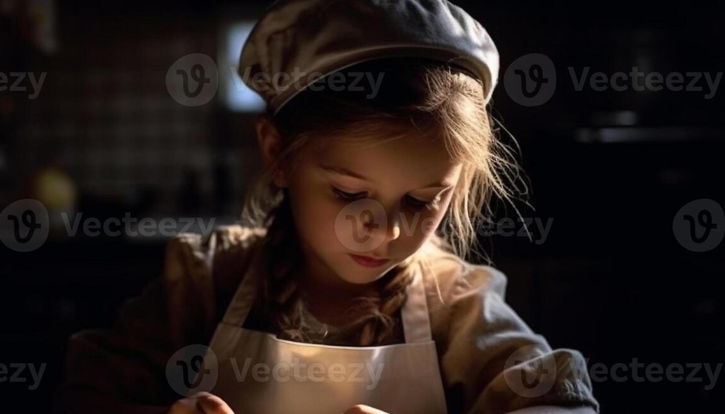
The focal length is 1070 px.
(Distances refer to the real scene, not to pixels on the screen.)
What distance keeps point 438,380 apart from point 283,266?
0.23 meters

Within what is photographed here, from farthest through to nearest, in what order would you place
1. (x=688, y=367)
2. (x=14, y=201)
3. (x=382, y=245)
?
(x=14, y=201) → (x=688, y=367) → (x=382, y=245)

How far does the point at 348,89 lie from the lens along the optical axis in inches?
44.8

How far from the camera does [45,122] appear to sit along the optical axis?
331 centimetres

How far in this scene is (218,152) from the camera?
336 centimetres

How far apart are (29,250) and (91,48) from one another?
89 centimetres

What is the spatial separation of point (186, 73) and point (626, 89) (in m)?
1.36

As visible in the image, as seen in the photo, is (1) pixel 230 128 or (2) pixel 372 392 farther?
(1) pixel 230 128

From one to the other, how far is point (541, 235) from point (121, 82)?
1415 mm

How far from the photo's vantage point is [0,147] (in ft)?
10.5

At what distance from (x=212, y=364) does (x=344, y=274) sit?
0.69 feet

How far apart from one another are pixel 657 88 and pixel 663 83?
6cm

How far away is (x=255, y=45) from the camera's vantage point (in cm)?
119

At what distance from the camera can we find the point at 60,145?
3.33 metres

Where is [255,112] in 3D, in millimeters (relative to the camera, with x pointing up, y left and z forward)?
(292, 331, 3325)

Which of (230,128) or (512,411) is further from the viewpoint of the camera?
(230,128)

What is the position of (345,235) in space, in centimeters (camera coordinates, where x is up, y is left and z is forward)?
(-3, 2, 112)

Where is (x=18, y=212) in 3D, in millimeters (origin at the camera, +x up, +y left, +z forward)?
(-14, 1015, 3119)

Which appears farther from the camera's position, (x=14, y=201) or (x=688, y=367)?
(x=14, y=201)

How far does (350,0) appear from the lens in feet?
3.63

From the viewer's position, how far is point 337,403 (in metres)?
1.21

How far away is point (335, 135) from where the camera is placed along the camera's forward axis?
1.11m

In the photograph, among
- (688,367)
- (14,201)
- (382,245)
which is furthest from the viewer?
(14,201)
